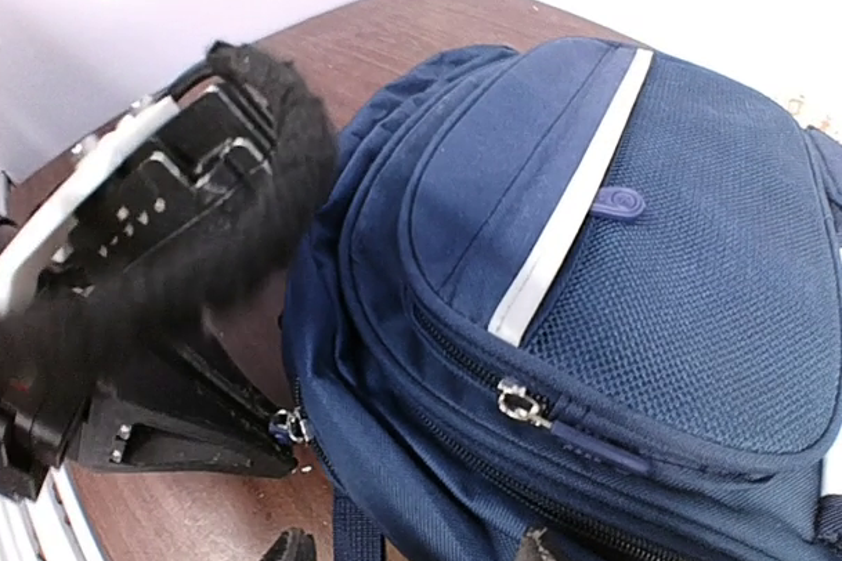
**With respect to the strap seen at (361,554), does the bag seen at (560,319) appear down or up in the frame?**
Up.

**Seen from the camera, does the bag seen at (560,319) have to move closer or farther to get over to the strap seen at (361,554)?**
Farther.

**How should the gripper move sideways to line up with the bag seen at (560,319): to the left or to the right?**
Right.

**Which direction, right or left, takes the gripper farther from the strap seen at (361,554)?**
Right.

